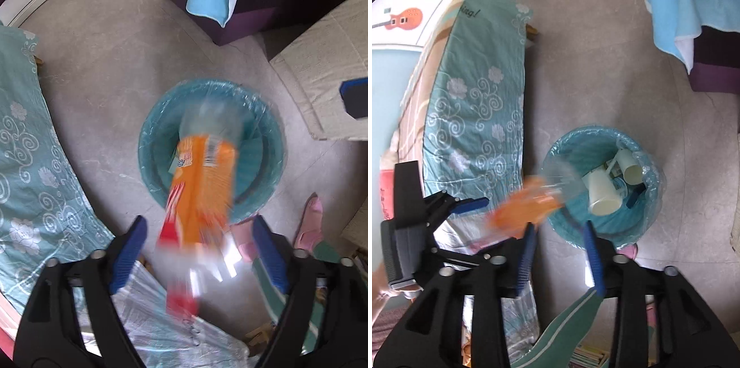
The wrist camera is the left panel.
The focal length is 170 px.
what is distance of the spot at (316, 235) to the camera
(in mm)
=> 490 millimeters
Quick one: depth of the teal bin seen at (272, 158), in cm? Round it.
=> 28 centimeters
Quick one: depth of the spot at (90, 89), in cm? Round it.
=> 47 centimeters
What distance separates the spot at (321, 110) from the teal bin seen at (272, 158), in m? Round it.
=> 0.34 meters
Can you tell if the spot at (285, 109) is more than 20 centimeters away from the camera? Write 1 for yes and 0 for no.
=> 1
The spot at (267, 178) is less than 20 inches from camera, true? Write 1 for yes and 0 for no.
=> 1
